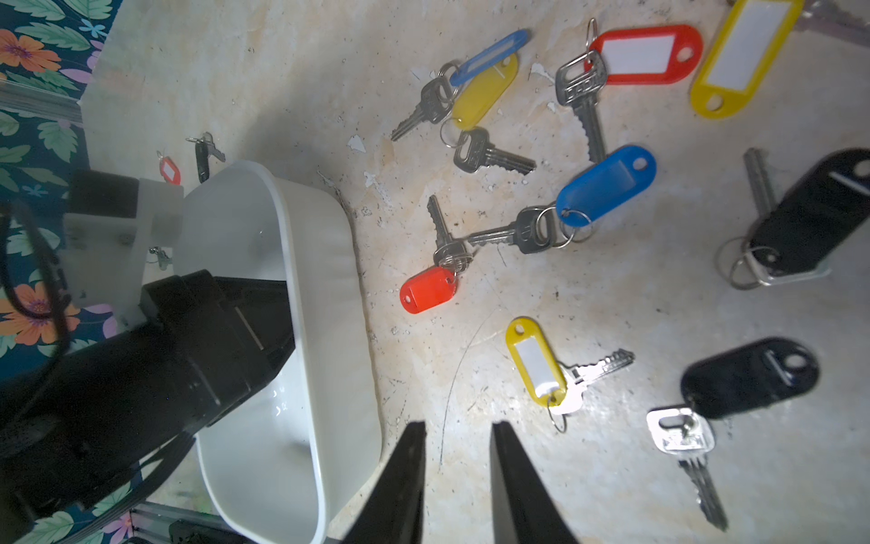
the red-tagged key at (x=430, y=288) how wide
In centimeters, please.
2.3 centimeters
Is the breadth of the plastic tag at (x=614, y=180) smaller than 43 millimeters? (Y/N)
Y
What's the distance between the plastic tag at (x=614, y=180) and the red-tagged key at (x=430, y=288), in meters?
0.119 meters
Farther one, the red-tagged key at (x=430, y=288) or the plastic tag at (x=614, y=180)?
The red-tagged key
